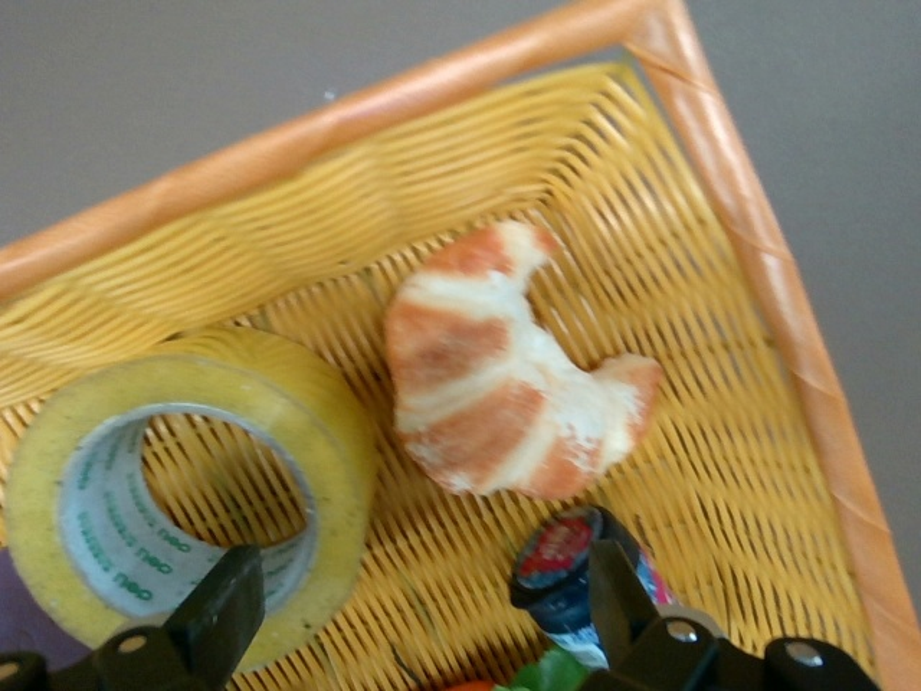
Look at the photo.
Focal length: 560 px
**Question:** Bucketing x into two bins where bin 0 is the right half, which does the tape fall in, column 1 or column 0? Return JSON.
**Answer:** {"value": "column 1"}

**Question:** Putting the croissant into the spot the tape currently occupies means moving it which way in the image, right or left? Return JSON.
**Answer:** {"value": "left"}

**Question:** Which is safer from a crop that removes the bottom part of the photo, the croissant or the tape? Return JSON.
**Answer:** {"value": "the croissant"}

